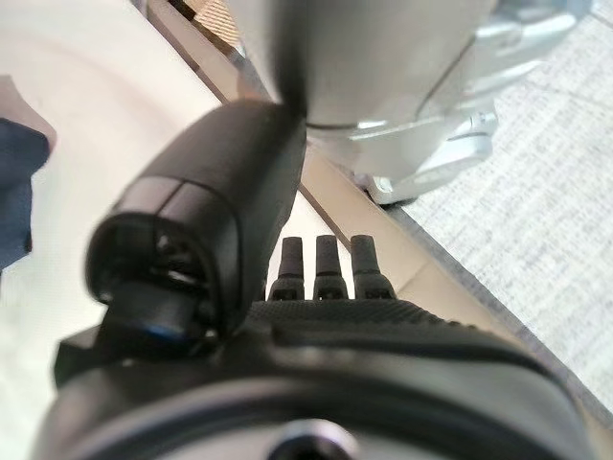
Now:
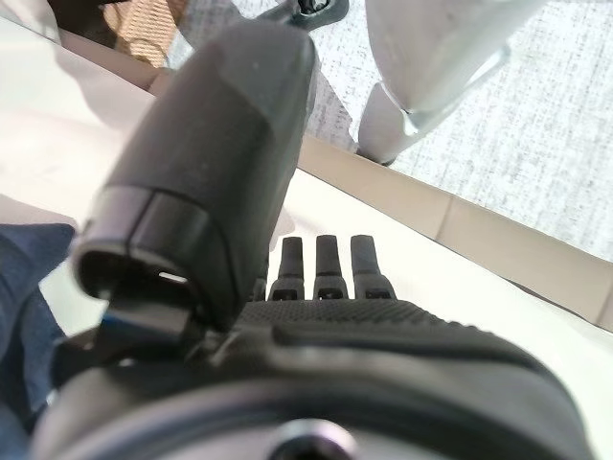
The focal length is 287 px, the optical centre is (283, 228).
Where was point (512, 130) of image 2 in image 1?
[546, 218]
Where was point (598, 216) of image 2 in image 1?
[603, 339]
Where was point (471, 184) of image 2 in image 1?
[481, 255]
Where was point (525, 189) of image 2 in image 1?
[536, 281]
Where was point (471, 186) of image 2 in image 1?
[481, 256]
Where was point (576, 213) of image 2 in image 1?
[580, 327]
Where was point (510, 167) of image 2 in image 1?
[528, 253]
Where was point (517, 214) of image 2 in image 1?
[517, 302]
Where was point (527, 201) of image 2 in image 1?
[532, 294]
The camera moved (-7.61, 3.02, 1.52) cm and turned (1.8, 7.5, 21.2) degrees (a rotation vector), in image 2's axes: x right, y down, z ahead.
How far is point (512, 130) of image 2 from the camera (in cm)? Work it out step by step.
In image 1: (546, 218)
Lens distortion: small
Corrected for the turn = (546, 218) rotated by (-1.8, -7.5, -21.2) degrees = (467, 149)
Disparity in x = 467 − 512 = -45 px
Pixels from centre = 467 − 283 = 184 px
Depth = (focal length × move right − pixels from centre × move ahead) / disparity = (287 × (-7.61) − 184 × 1.52) / (-45) = (-2184.07 − 279.68) / (-45) = -2463.75 / (-45) = 54.8 cm
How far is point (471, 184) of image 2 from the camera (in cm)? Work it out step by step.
In image 1: (481, 255)
Lens distortion: small
Corrected for the turn = (481, 255) rotated by (-1.8, -7.5, -21.2) degrees = (429, 200)
Disparity in x = 429 − 471 = -42 px
Pixels from centre = 429 − 283 = 146 px
Depth = (focal length × move right − pixels from centre × move ahead) / disparity = (287 × (-7.61) − 146 × 1.52) / (-42) = (-2184.07 − 221.92) / (-42) = -2405.99 / (-42) = 57.3 cm
